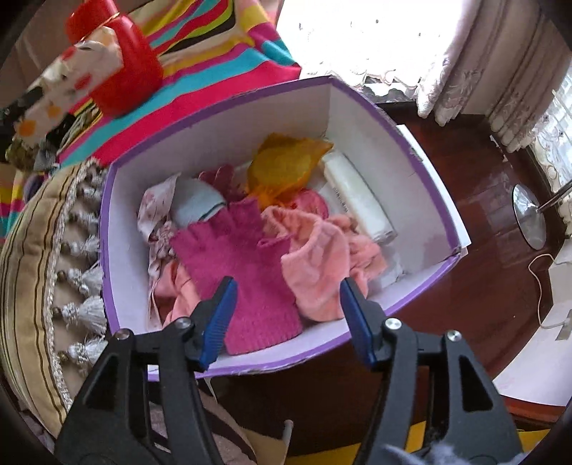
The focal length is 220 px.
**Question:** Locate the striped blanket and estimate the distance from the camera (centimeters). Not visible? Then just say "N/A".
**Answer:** <229, 47>, 29 centimetres

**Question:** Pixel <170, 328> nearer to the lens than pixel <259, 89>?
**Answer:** yes

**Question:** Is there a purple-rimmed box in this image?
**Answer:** yes

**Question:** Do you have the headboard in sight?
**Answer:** no

